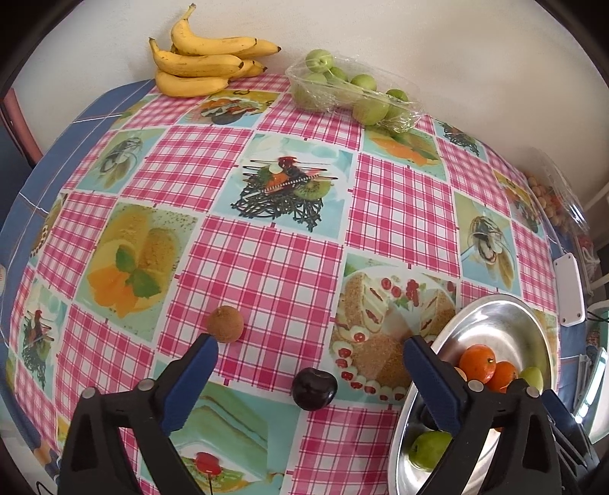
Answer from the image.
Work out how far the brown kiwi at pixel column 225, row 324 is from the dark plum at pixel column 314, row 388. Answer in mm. Roughly 69 mm.
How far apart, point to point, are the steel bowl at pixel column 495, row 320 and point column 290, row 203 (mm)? Roughly 230 mm.
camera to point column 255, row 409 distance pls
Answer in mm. Roughly 139 mm.
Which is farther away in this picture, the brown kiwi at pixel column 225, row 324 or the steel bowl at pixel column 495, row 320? The steel bowl.
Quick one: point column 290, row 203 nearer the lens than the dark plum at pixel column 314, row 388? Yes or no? No.
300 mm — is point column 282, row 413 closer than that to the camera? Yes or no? Yes.
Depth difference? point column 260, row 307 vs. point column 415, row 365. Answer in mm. Roughly 71 mm.
